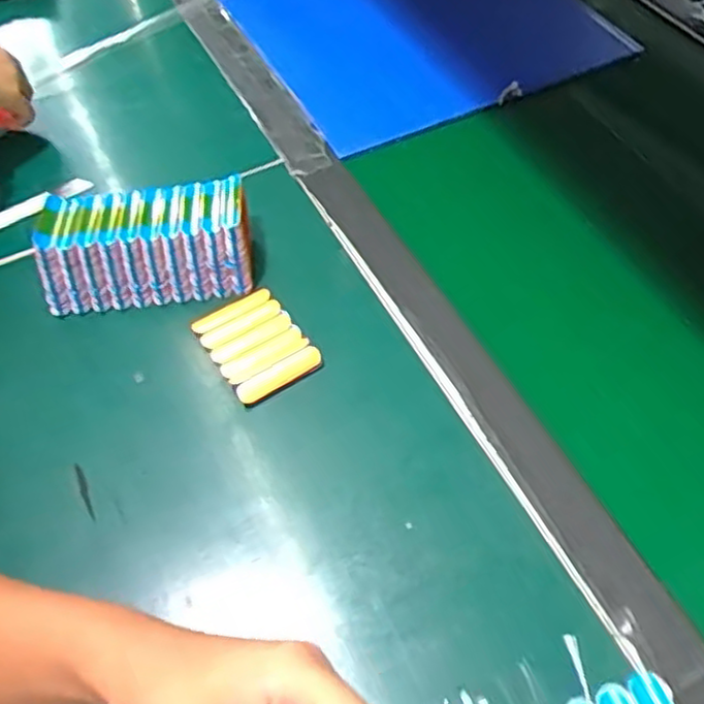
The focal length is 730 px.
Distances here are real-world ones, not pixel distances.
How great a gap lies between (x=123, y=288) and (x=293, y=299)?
0.421 feet

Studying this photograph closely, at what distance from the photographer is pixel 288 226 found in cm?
60.4

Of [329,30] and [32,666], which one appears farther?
[329,30]

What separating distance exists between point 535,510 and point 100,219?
373 mm

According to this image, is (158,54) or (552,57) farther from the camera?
(552,57)

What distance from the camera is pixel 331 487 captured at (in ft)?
1.519

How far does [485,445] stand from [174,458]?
0.665 feet

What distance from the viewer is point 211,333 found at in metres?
0.536

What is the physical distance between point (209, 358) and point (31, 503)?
0.150 m

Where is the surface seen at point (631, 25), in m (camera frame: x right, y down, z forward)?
(0.391, -0.457, 1.028)

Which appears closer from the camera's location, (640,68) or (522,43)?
(640,68)

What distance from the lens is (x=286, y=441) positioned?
19.15 inches

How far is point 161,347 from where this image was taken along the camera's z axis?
536mm

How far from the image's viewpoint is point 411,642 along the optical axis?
41.2cm

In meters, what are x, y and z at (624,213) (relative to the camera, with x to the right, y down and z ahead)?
(0.352, -0.180, 0.949)

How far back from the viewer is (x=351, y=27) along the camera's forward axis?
0.866 m

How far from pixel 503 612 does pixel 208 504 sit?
0.189 m

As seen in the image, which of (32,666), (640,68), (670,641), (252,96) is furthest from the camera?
(640,68)

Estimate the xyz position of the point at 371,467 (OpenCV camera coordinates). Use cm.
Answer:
(1.2, 7.4, 46.9)

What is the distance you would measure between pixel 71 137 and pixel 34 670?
0.554 metres

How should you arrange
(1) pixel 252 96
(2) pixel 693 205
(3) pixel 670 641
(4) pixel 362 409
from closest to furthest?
(3) pixel 670 641 < (4) pixel 362 409 < (1) pixel 252 96 < (2) pixel 693 205

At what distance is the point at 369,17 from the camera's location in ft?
2.842

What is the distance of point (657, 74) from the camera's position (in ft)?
2.719
